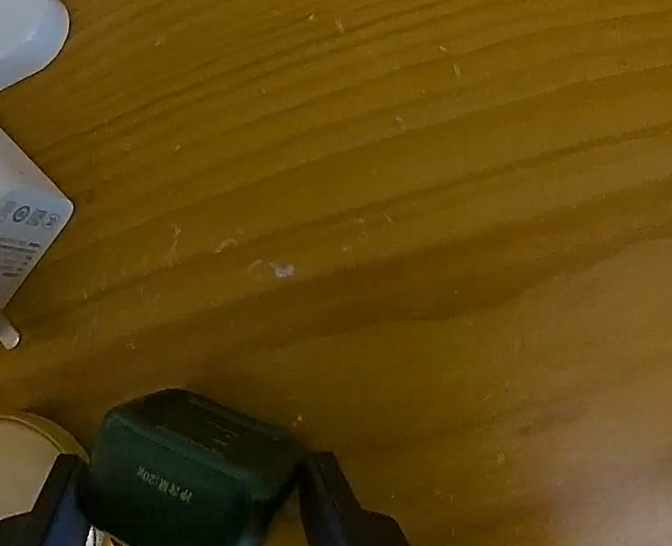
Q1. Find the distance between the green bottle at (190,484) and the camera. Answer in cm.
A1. Around 8.9cm

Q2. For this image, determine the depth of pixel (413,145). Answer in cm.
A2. Around 12.8cm

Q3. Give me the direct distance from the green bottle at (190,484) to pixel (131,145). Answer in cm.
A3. Around 9.0cm

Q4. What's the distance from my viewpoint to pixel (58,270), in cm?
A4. Around 13.7cm

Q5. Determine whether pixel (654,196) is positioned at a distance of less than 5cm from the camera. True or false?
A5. False

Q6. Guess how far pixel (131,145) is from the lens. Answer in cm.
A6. Around 13.6cm

